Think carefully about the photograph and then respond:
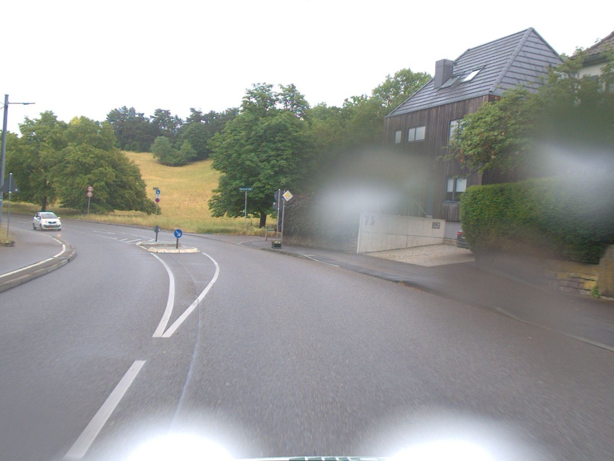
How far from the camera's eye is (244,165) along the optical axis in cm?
5715

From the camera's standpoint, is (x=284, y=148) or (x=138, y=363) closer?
(x=138, y=363)

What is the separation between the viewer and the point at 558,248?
14.4 m

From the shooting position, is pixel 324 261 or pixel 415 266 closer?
pixel 415 266

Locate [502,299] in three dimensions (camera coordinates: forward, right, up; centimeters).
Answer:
(1275, 403, -135)

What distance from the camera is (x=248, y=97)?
59683 mm

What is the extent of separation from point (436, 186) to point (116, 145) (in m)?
56.1

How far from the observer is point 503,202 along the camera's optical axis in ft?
53.6

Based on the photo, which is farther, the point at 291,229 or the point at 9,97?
the point at 9,97

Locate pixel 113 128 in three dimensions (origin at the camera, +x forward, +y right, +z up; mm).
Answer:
(79838, -25022, 12482)

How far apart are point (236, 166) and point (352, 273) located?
37866mm

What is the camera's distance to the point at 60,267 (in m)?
19.4

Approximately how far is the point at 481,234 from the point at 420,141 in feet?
60.1

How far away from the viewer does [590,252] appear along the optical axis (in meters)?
13.5

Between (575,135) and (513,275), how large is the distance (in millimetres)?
3948

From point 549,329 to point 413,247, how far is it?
20193mm

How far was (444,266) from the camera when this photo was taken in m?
23.3

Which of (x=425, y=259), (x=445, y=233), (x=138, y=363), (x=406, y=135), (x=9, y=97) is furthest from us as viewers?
(x=9, y=97)

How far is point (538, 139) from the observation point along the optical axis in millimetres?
16492

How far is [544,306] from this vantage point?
11.9 m

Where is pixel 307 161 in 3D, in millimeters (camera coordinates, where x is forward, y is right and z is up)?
(57067, 78, 6091)

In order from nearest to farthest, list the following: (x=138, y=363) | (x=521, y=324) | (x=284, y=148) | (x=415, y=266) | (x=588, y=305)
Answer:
(x=138, y=363) → (x=521, y=324) → (x=588, y=305) → (x=415, y=266) → (x=284, y=148)

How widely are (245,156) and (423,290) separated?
4076cm
